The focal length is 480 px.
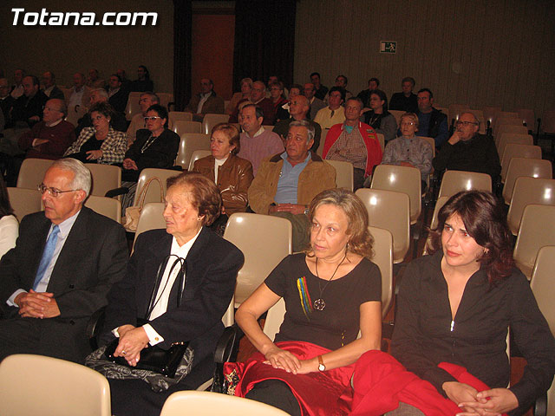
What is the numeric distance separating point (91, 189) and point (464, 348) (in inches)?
79.7

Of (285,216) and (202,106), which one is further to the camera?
(202,106)

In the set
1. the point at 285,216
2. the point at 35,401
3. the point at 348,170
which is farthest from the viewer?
the point at 348,170

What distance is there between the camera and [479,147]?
16.6 ft

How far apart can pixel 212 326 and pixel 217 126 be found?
2204 mm

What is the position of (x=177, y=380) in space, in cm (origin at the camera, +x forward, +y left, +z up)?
(197, 41, -71)

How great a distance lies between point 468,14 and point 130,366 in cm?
1051

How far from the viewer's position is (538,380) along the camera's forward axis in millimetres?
1819

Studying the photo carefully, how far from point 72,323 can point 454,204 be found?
187cm

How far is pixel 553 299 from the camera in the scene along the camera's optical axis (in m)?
2.46

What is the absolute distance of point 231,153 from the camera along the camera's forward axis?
160 inches

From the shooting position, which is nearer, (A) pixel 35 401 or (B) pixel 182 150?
(A) pixel 35 401

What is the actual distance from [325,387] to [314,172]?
2129mm

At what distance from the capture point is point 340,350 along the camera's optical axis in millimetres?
1993

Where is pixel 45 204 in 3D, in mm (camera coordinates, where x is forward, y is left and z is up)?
(2441, 1181, 15)

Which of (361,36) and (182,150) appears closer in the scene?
(182,150)

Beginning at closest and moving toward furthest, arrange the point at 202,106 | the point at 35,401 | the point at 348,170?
the point at 35,401 < the point at 348,170 < the point at 202,106

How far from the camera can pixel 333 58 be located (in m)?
11.1

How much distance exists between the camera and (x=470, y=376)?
6.05 ft

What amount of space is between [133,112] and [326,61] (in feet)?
14.9

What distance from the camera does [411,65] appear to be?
1073 cm

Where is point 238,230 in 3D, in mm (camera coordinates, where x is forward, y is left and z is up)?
(3023, 243, -139)

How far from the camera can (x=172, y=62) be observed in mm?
12125
